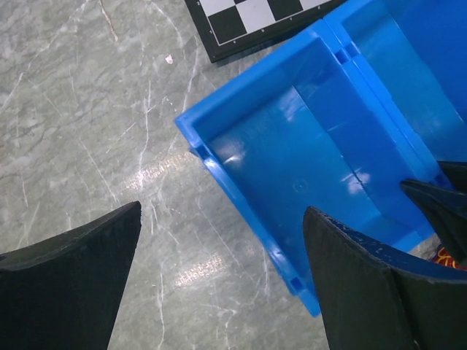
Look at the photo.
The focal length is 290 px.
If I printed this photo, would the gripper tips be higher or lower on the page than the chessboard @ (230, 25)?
The gripper tips are lower in the photo.
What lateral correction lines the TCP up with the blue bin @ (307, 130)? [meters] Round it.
Probably 0.10 m right.
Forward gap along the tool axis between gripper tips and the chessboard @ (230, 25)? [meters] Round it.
0.26 m forward.
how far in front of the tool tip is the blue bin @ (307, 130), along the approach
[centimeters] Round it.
19 cm ahead.
